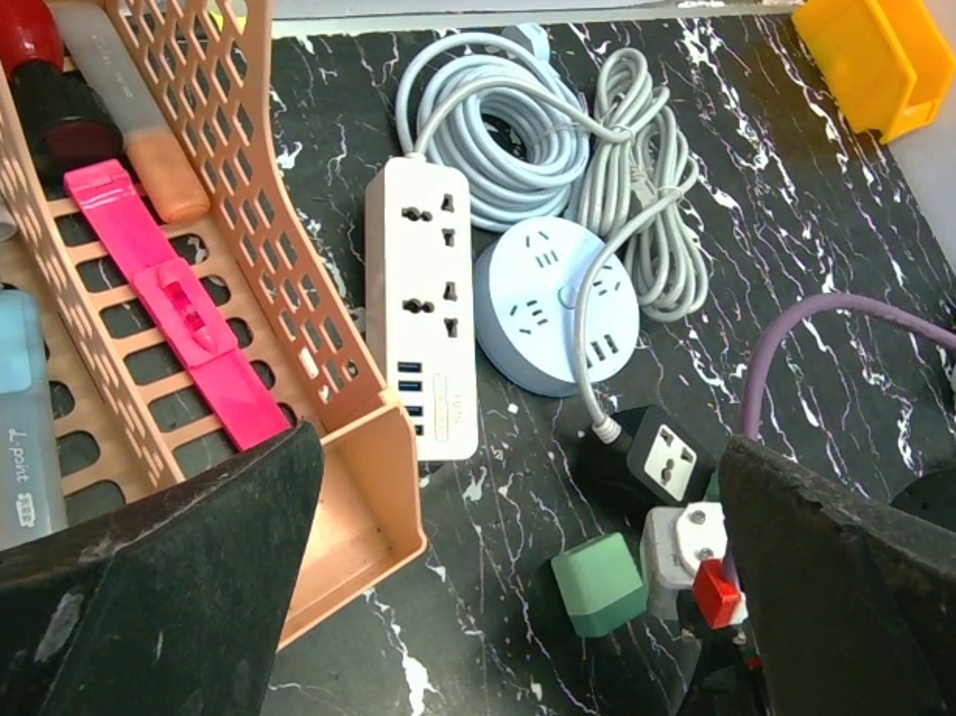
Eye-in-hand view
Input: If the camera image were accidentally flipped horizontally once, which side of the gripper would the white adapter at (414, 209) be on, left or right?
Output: right
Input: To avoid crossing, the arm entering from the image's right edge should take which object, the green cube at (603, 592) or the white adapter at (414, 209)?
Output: the green cube
